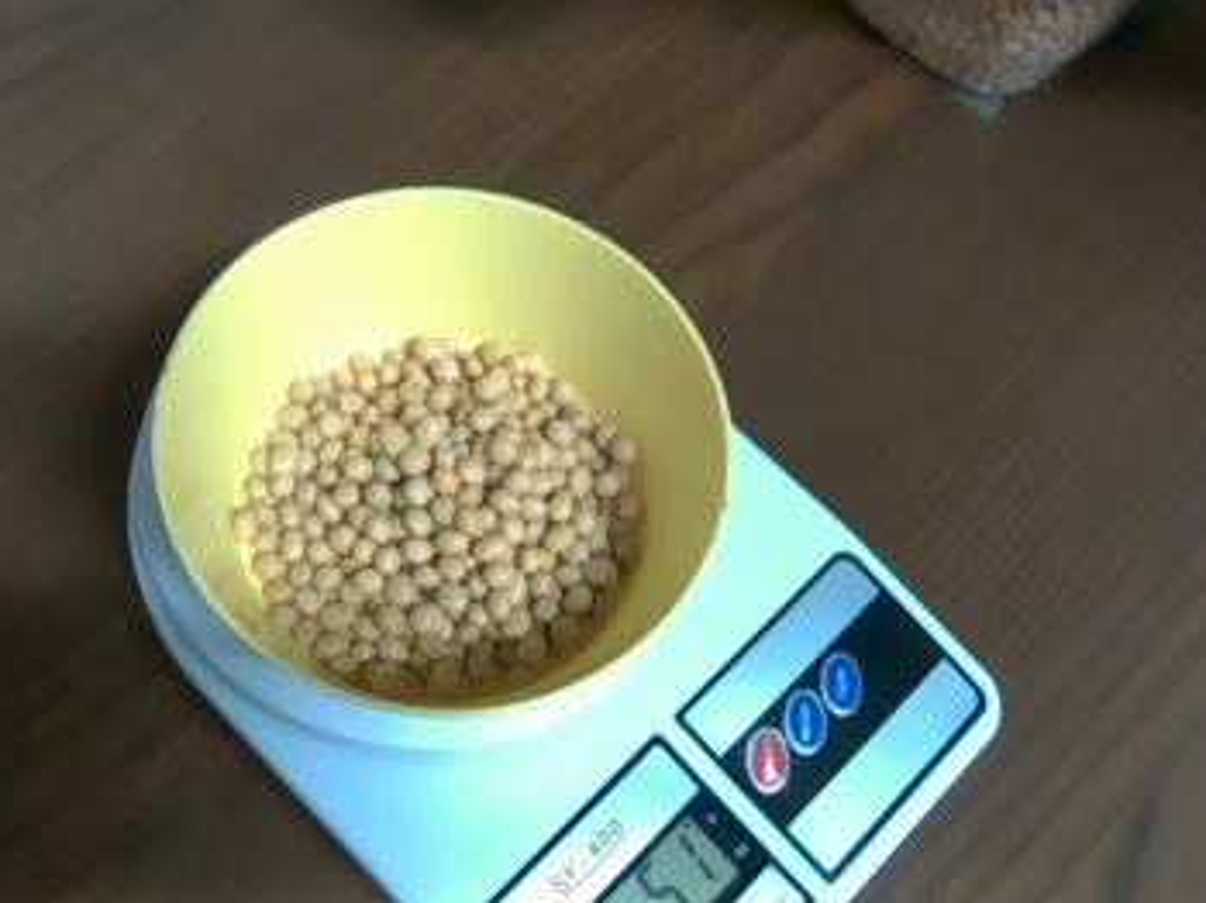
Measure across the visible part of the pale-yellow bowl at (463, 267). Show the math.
Physical size ≈ 12.1 cm
Opposite edges: (188, 324), (694, 577)
Size in pixels = √((694 − 188)² + (577 − 324)²) = 566 px
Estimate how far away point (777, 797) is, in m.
0.280
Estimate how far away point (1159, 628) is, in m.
0.320
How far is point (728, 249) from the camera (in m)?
0.354
